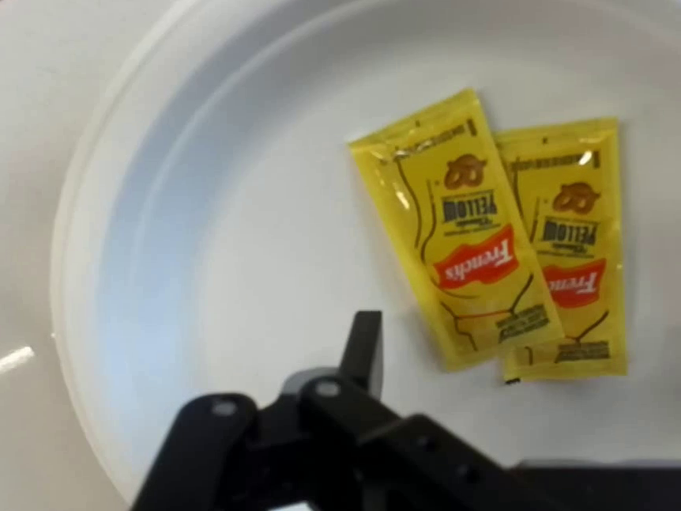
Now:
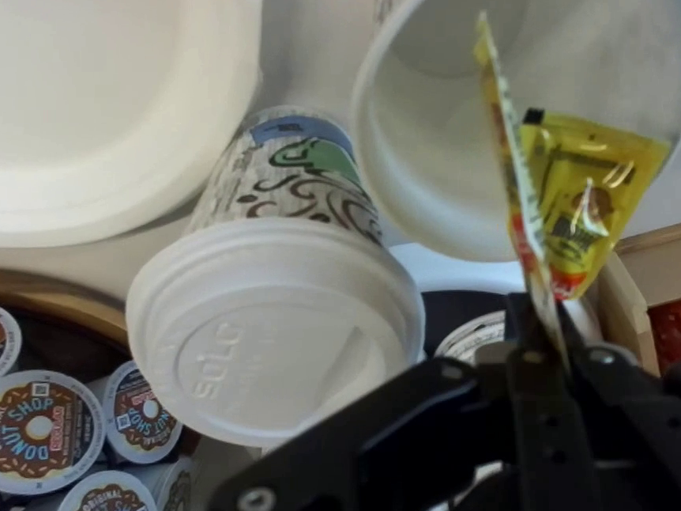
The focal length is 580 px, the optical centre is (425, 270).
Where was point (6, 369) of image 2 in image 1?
out of view
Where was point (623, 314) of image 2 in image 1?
out of view
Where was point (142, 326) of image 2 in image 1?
out of view
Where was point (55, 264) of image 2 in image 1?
out of view
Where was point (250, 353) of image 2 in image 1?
out of view
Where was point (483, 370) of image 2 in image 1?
on the gripper
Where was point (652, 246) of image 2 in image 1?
out of view
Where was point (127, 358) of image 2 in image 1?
out of view
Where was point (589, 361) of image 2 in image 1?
on the gripper
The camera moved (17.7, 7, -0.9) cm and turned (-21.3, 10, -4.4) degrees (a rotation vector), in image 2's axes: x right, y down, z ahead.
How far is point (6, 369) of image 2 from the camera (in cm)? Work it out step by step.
In image 1: out of view, so can't triangulate
Depth by eye ≈ 24.3 cm
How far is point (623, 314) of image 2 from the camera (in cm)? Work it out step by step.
In image 1: out of view, so can't triangulate
Depth by eye ≈ 30.3 cm
